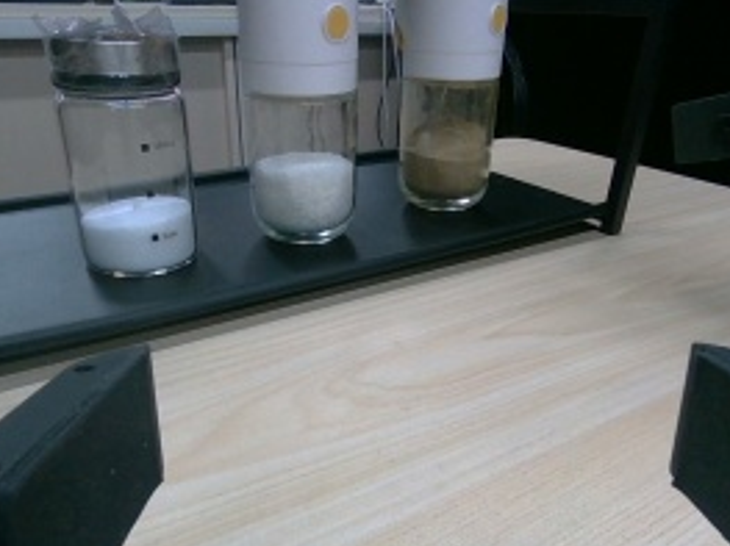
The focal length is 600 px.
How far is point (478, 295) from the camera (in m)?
0.310
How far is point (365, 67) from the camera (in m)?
1.750
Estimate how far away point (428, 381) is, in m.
0.238
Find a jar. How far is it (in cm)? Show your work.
Position in the image: (115, 70)
Edges: (110, 30), (141, 275)
Apparent span = √((141 − 110)² + (275 − 30)²) = 247 px
Physical span ≈ 10.7 cm
Depth = focal length × physical span / apparent span = 600 × 10.7 / 247 = 26.0 cm
